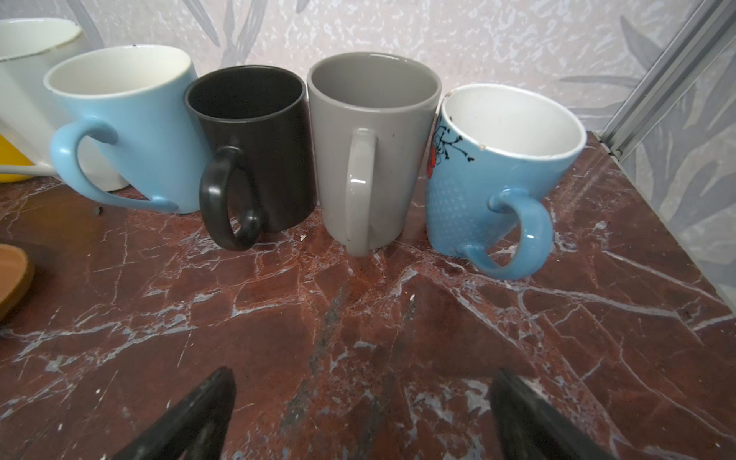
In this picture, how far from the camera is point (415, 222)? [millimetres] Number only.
239
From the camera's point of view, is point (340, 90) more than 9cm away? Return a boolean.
true
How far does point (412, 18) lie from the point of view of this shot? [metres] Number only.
0.337
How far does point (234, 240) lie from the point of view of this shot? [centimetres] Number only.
16.8
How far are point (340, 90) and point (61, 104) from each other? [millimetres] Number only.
167
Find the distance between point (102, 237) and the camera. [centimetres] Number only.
21.6
